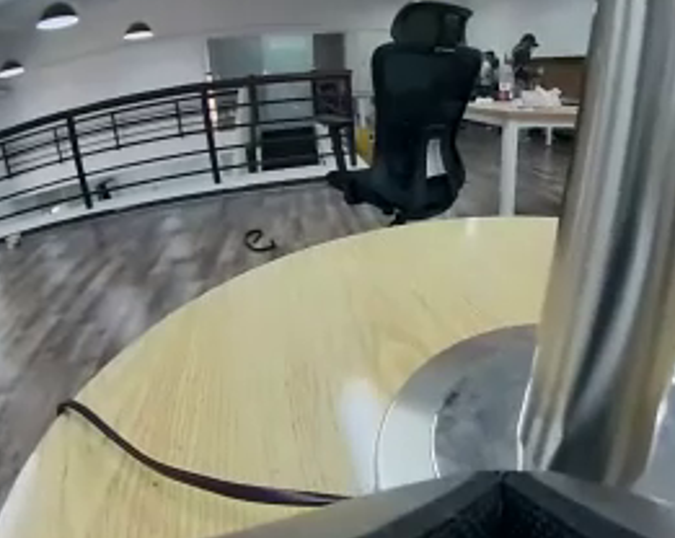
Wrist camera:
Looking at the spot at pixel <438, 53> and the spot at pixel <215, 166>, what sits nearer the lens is the spot at pixel <438, 53>.
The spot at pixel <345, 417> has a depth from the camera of 0.20 m.
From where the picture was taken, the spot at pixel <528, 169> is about 3.76 m away.
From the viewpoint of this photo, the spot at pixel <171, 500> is 0.17 m away.
